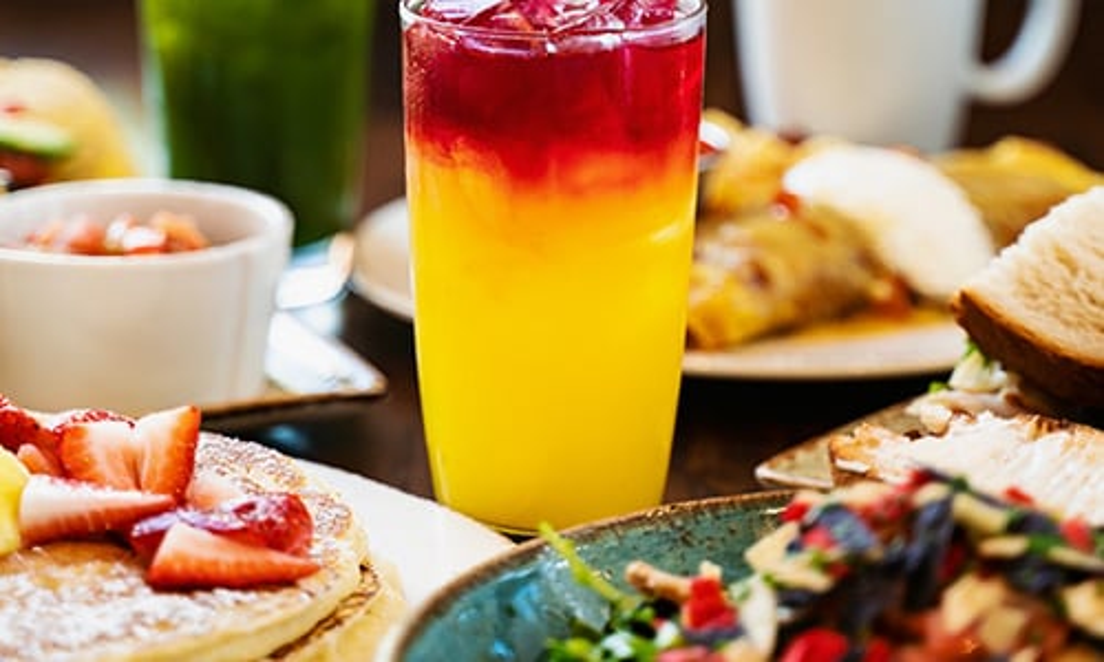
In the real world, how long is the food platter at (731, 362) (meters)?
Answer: Around 0.229 meters
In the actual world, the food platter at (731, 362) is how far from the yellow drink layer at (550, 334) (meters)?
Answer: Around 0.189 meters
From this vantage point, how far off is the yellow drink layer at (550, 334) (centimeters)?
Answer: Around 92.9 centimeters
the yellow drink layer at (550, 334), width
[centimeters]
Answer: Around 8.1 centimeters
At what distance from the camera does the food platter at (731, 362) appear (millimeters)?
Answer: Around 1106 millimeters
